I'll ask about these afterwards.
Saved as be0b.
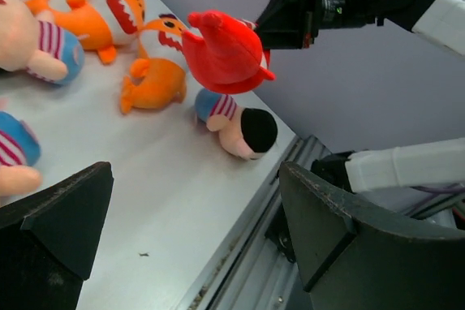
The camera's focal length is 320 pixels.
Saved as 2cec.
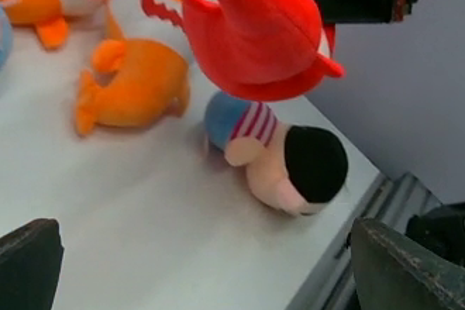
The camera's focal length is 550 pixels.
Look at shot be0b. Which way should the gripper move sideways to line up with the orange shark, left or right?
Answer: left
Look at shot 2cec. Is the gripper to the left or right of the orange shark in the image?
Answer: right
